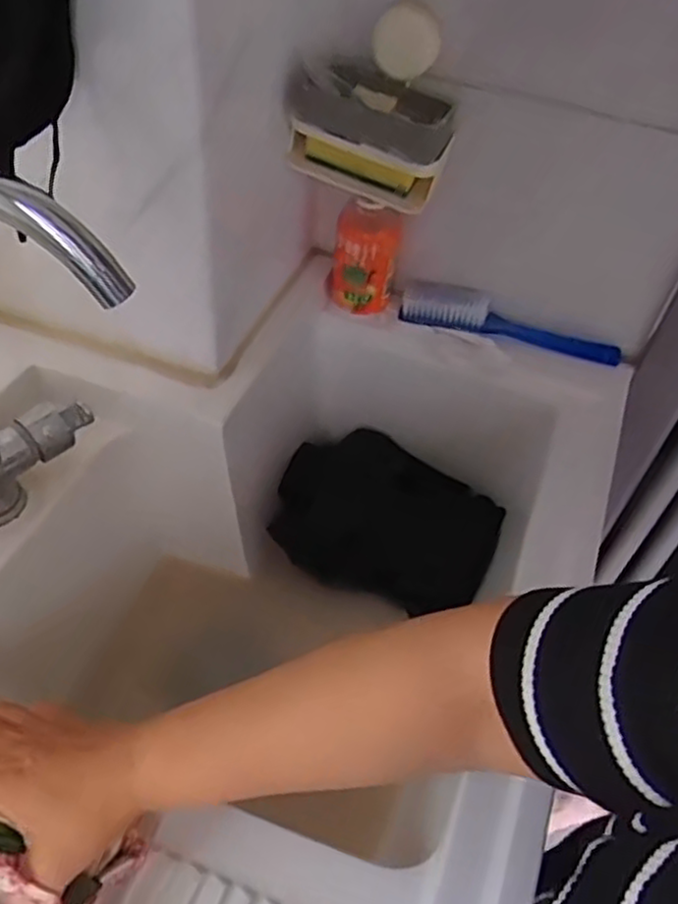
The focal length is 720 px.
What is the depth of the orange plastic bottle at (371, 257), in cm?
74.8
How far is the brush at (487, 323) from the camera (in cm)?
75.0
